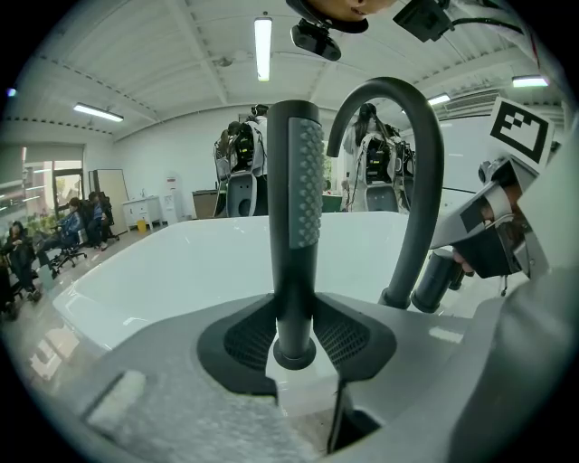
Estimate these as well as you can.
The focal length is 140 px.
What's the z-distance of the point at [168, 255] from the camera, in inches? 19.4 in
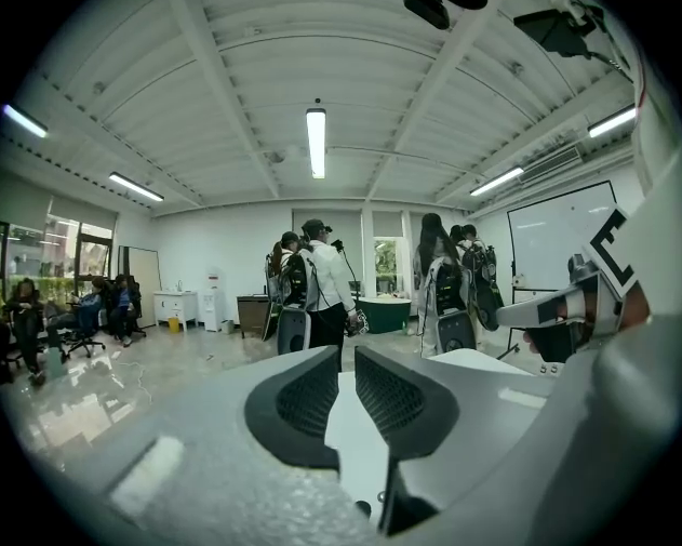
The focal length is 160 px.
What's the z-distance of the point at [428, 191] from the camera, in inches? 127.3 in
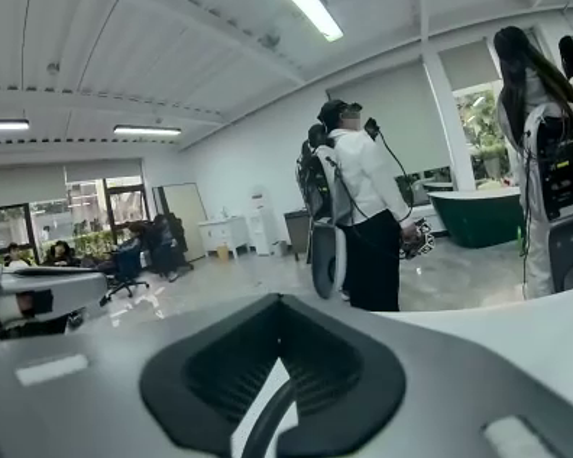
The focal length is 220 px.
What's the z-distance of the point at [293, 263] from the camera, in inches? 127.7 in
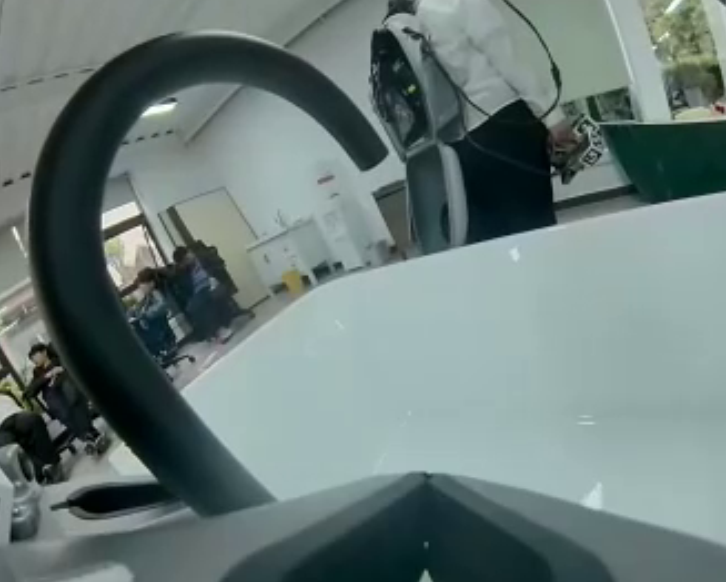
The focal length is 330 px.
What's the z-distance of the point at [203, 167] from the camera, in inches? 189.2 in
